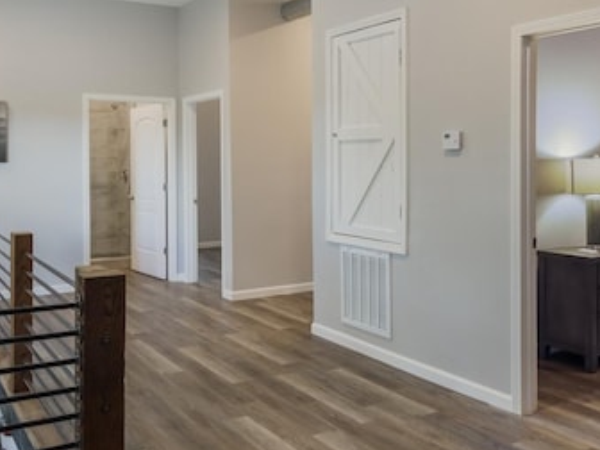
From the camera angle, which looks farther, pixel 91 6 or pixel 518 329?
pixel 91 6

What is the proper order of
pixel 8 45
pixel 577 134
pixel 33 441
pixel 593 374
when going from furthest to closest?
pixel 8 45 → pixel 577 134 → pixel 593 374 → pixel 33 441

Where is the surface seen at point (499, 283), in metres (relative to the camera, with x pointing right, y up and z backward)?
(1.09, -0.31, -3.60)

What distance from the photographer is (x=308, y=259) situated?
22.4 feet

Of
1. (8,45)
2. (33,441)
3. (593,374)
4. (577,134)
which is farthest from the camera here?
(8,45)

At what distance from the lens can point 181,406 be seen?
3739mm

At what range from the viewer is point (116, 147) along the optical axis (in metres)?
9.36

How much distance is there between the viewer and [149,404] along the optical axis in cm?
376

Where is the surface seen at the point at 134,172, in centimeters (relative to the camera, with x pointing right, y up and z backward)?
(-201, 65, -789)

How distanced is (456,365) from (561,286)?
103 cm

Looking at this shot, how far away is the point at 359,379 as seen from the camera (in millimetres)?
4145

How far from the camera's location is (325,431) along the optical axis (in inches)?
133

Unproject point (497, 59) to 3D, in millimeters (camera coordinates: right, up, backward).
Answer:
(1074, 900, -3489)

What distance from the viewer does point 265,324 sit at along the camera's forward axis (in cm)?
550

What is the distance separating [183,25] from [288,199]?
2.32 m

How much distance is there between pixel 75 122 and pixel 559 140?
4.66m

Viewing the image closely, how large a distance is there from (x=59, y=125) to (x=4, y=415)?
3.35 metres

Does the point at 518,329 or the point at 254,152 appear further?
the point at 254,152

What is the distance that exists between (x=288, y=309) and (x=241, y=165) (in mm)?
1461

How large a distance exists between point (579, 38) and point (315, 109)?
216 centimetres

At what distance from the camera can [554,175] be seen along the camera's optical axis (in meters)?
4.88

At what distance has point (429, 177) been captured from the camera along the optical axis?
3.99 metres

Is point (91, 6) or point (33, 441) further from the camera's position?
point (91, 6)
